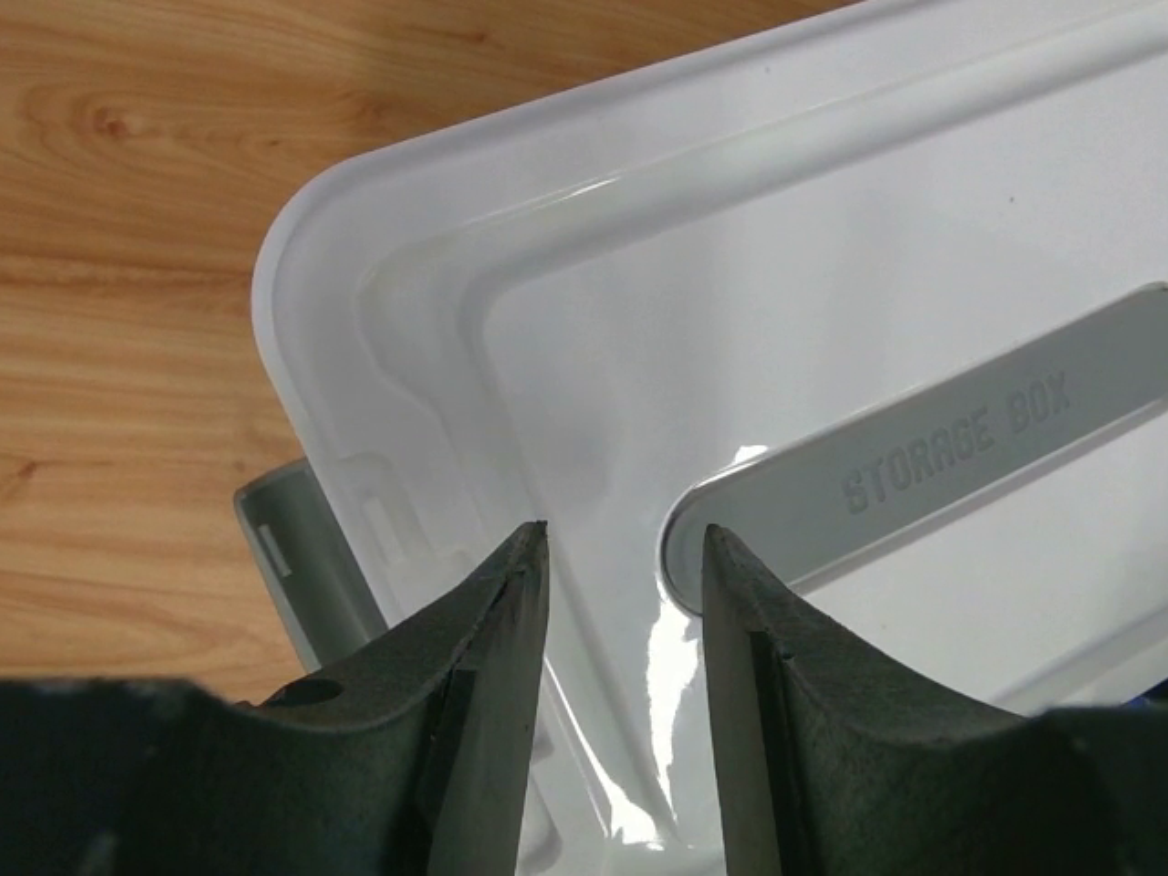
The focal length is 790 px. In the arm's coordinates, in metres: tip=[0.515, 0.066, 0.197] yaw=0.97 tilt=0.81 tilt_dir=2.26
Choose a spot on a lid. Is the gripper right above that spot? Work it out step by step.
Lid: pixel (865, 274)
Where the gripper would land: (586, 508)
Gap right in the picture ≈ 0.068 m
Gap up in the picture ≈ 0.054 m
Picture right, in the arm's axes = (cos(yaw), sin(yaw)) = (cos(0.97), sin(0.97)) = (0.565, 0.825)
Picture up, in the arm's axes = (-sin(yaw), cos(yaw)) = (-0.825, 0.565)
Move = gap right * picture right + gap up * picture up = 0.068 * (0.565, 0.825) + 0.054 * (-0.825, 0.565) = (-0.006, 0.087) m
Goal = tip + move = (0.515, 0.066) + (-0.006, 0.087) = (0.509, 0.153) m
Length of the move = sqrt((-0.006)^2 + 0.087^2) = 0.087 m
Lined up (within 0.02 m)? 0.087 >= 0.02, so no
